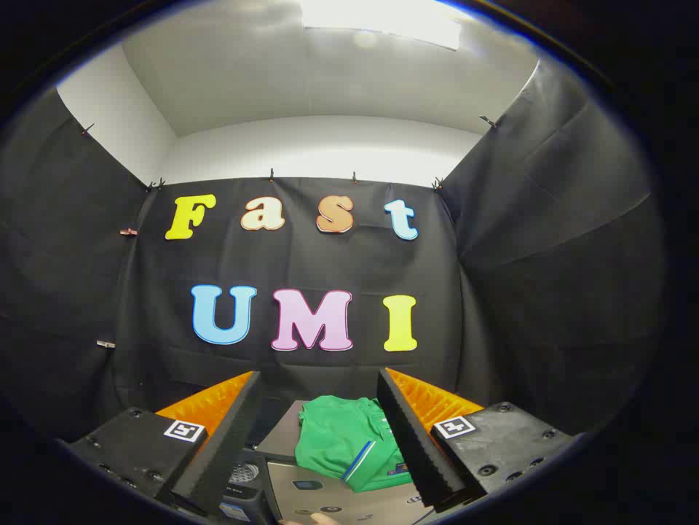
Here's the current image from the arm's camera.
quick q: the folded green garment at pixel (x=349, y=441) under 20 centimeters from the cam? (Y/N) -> N
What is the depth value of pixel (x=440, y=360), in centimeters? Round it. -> The depth is 99 centimeters.
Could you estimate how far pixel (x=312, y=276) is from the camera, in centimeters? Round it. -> 110 centimeters.
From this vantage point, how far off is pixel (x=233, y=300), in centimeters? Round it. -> It's about 98 centimeters away.
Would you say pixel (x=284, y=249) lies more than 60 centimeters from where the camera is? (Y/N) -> Y
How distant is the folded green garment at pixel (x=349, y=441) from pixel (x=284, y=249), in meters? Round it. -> Around 1.00 meters, point to point.
